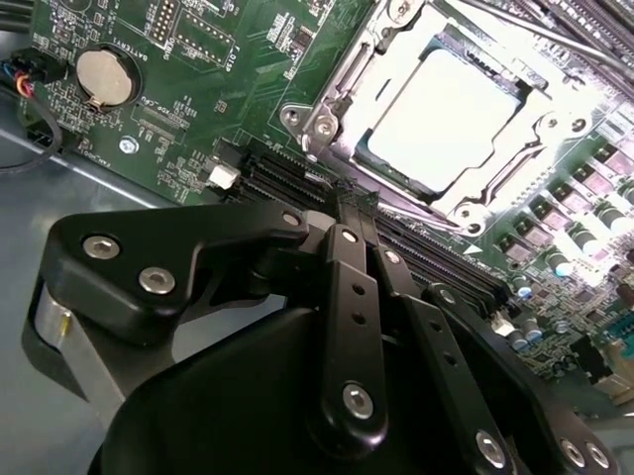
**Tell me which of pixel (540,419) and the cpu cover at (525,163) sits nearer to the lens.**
pixel (540,419)

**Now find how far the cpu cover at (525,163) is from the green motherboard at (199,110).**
around 12.9 cm

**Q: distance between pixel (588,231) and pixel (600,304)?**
around 5.1 cm

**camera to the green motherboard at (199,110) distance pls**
around 15.3 cm

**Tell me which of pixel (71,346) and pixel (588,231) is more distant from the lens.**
pixel (588,231)

